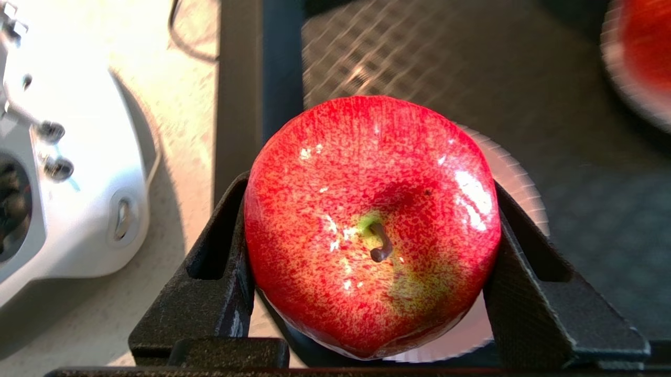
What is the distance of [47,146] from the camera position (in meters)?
0.152

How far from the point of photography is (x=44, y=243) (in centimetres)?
14.7

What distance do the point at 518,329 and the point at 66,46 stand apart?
235mm

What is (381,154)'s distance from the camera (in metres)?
0.079

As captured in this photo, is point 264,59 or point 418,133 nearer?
point 418,133

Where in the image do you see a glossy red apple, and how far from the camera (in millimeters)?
(367, 209), 80 millimeters

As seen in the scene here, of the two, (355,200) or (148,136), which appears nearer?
(355,200)

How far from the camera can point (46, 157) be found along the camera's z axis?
15.0 centimetres

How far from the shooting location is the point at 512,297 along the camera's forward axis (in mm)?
82

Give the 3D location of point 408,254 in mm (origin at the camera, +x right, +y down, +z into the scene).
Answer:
(17, 16, 80)

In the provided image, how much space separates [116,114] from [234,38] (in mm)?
74

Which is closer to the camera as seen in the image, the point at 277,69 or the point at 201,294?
the point at 201,294

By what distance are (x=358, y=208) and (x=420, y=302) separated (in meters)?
0.026

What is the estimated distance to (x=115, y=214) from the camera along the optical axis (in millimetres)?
168

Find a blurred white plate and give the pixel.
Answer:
(517, 172)

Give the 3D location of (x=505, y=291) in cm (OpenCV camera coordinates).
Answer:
(4.3, 2.6, 8.5)

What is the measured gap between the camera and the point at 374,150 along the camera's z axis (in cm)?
7.9

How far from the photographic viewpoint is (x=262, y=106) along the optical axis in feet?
0.539
